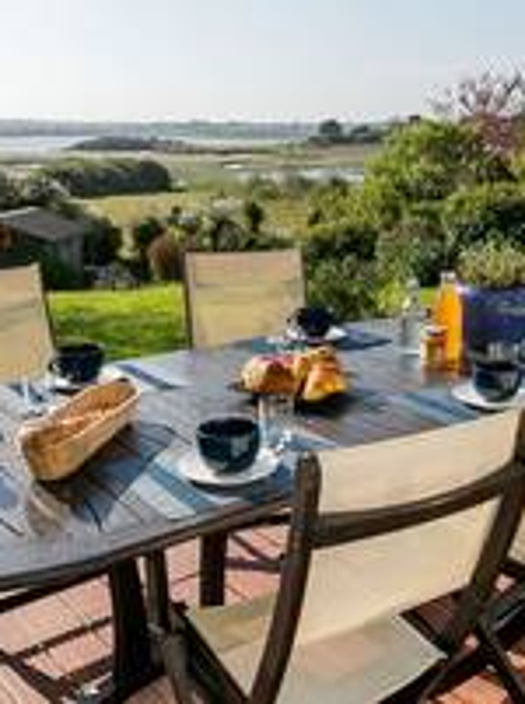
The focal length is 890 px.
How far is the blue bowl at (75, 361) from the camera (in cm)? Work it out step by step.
Endpoints: (52, 362), (105, 362)
Physical span ≈ 14.0 cm
Apparent span = 105 - 52 = 53 px
Distance = focal length × physical span / apparent span = 890 × 14.0 / 53 = 235.1 cm
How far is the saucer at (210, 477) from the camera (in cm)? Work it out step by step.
Endpoints: (177, 468), (280, 466)
Physical span ≈ 21.2 cm
Apparent span = √((280 - 177)² + (468 - 466)²) = 103 px
Distance = focal length × physical span / apparent span = 890 × 21.2 / 103 = 183.2 cm
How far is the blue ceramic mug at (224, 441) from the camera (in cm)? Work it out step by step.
Endpoints: (195, 444), (261, 444)
Physical span ≈ 13.2 cm
Apparent span = 261 - 195 = 66 px
Distance = focal length × physical span / apparent span = 890 × 13.2 / 66 = 178.0 cm
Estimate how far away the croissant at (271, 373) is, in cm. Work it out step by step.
Endpoints: (240, 380), (297, 380)
Physical span ≈ 14.2 cm
Apparent span = 297 - 240 = 57 px
Distance = focal length × physical span / apparent span = 890 × 14.2 / 57 = 221.7 cm
